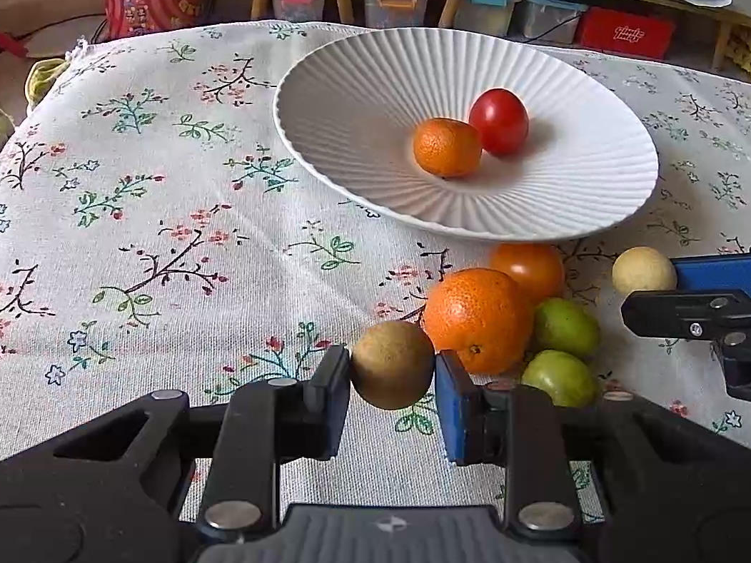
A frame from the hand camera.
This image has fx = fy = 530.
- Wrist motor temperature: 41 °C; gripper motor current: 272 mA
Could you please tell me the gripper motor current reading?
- The gripper motor current is 272 mA.
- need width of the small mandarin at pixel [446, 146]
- about 0.036 m
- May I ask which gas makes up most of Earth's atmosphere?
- Nitrogen
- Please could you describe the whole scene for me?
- A table is covered with a pale cloth printed with small flowers and branches, and a ribbed white plate on it holds a small orange fruit and a red one. Near the plate are a larger orange citrus fruit, an orange tomato-like fruit, two green fruits and a pale round item by a second dark gripper. Containers and a red box can be seen in the background.
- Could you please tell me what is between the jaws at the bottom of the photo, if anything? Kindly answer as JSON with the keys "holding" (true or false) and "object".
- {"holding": true, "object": "round brownish fruit-like item"}
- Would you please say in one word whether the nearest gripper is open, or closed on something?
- Closed
